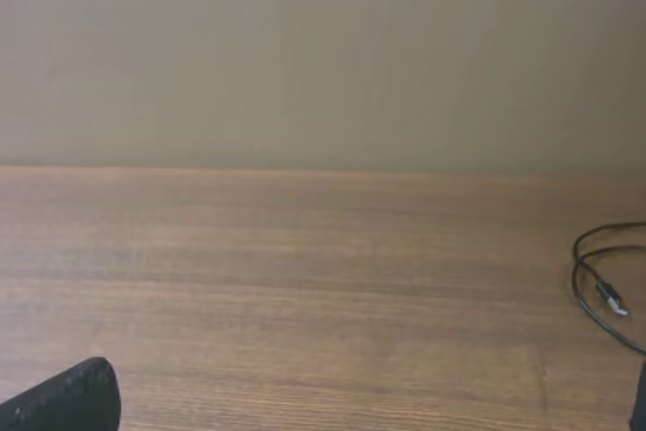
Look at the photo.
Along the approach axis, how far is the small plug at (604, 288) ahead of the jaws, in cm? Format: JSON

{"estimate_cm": 28.0}

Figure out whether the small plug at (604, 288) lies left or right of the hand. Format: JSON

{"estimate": "right"}

